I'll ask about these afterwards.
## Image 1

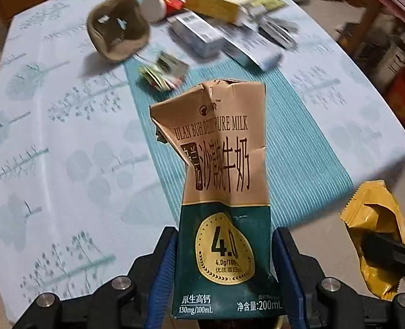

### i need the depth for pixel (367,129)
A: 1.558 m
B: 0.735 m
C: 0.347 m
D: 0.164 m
C

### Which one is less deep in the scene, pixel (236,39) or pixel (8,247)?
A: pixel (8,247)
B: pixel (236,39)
A

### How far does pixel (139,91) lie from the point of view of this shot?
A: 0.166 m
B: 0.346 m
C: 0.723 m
B

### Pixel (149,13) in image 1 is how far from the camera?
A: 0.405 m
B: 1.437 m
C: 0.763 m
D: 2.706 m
A

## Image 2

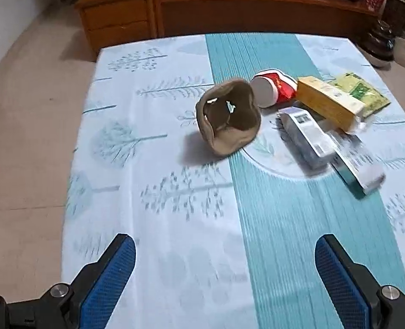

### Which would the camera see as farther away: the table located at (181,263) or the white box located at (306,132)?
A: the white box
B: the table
A

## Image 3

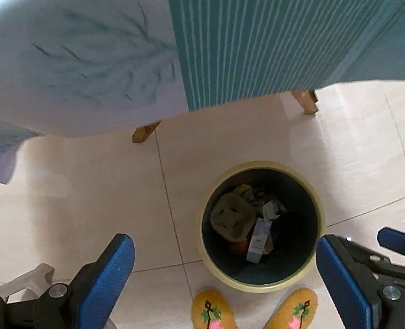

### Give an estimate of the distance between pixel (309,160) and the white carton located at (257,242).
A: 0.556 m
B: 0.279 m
B

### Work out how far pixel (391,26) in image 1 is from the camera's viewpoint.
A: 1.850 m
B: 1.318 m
B

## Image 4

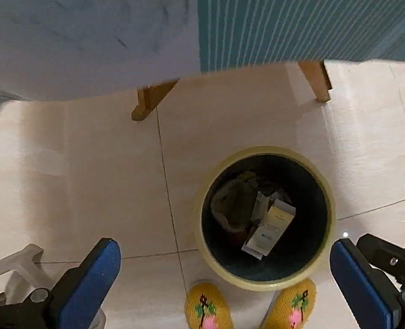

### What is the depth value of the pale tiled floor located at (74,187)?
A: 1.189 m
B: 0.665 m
B

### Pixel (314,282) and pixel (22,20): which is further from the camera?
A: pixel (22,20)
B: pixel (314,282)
B

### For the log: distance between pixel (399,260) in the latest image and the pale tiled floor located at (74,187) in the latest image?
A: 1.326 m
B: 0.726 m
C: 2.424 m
B

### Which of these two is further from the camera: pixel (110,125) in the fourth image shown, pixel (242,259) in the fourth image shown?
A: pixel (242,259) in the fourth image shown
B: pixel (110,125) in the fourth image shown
B

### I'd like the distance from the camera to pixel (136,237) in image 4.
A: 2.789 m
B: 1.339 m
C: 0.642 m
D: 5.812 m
C

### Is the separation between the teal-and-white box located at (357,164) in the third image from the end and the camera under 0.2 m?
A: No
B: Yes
A

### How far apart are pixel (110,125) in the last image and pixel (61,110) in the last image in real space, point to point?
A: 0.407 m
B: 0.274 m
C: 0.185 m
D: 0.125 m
C

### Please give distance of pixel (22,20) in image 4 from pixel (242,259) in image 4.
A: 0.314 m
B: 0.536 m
B

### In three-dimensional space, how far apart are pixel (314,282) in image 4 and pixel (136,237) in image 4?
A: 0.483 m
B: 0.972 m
A

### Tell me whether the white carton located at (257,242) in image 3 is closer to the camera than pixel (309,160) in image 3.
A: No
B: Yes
B

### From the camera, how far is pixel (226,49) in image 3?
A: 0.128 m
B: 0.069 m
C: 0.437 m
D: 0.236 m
A

